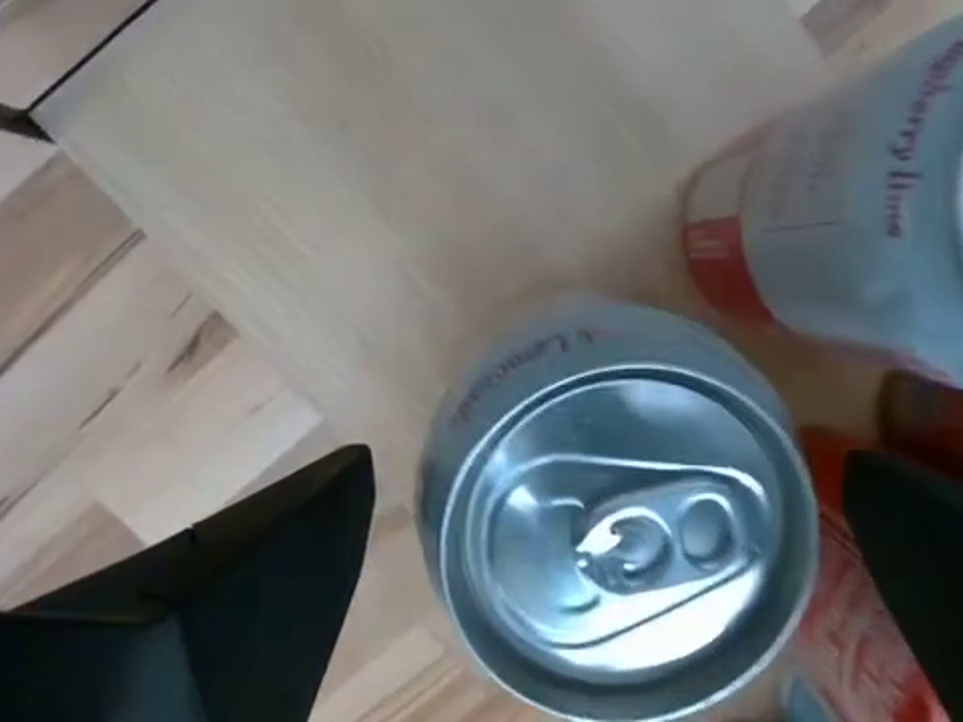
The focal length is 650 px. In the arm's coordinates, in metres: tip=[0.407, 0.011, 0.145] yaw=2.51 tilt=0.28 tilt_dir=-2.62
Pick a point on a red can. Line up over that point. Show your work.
Red can: at (857, 660)
Going straight down, the gripper lands at: (626, 470)
Error right in the picture ~ 0.051 m
Error up in the picture ~ -0.044 m
Picture right, in the arm's axes = (cos(yaw), sin(yaw)) = (cos(2.51), sin(2.51)) = (-0.807, 0.590)
Picture up, in the arm's axes = (-sin(yaw), cos(yaw)) = (-0.590, -0.807)
Move = error right * picture right + error up * picture up = 0.051 * (-0.807, 0.590) + (-0.044) * (-0.590, -0.807) = (-0.015, 0.066) m
Target = tip + move = (0.407, 0.011) + (-0.015, 0.066) = (0.392, 0.077) m
Distance to move = sqrt((-0.015)**2 + 0.066**2) = 0.068 m
Lined up already (within 0.02 m)? 0.068 >= 0.02, so no
